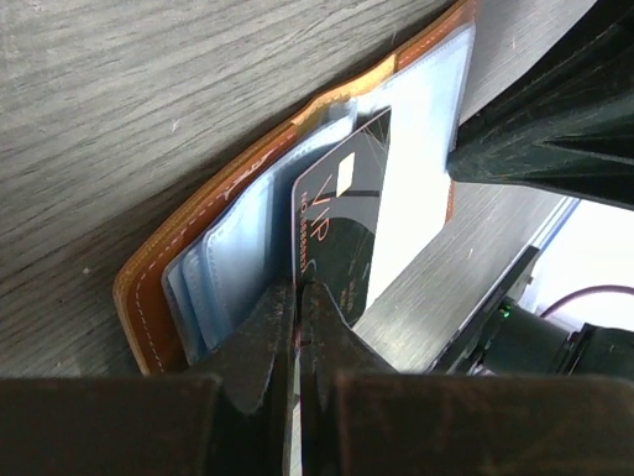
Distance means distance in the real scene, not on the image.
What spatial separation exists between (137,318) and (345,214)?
0.069 m

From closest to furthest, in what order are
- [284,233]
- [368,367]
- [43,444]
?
[43,444]
[368,367]
[284,233]

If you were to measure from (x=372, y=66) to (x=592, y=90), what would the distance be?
0.068m

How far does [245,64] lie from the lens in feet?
0.366

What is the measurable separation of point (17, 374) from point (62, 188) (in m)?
0.038

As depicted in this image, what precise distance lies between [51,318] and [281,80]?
7.1 cm

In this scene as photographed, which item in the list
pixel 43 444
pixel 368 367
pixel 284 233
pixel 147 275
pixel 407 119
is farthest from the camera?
pixel 407 119

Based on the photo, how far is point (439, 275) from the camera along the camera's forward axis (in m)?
0.310

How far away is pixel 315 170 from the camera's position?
0.434 feet

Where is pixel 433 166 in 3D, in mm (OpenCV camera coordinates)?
(44, -27, 203)

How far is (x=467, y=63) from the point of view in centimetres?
19.3

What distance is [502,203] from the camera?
355mm

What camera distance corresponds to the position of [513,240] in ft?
1.454

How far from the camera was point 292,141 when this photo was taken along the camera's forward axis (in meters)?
0.129

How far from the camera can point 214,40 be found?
0.334ft

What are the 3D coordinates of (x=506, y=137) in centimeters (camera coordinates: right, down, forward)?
(6.6, -3.5, 18.6)

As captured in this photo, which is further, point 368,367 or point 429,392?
point 368,367

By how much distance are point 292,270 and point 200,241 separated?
1.37 inches

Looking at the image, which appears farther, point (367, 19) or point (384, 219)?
point (384, 219)

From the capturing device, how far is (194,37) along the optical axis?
9.8 centimetres

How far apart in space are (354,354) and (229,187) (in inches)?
1.88

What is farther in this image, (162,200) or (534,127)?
(534,127)

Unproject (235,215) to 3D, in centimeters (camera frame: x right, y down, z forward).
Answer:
(-1.8, -0.5, 11.6)
